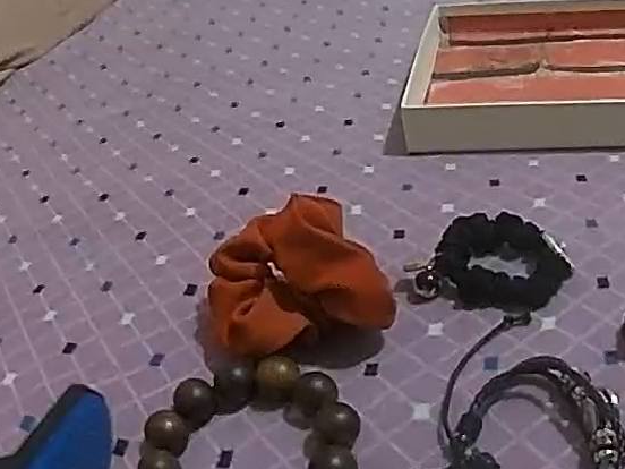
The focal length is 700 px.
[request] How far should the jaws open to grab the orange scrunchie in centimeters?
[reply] 5.5
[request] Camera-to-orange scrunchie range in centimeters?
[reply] 30.4
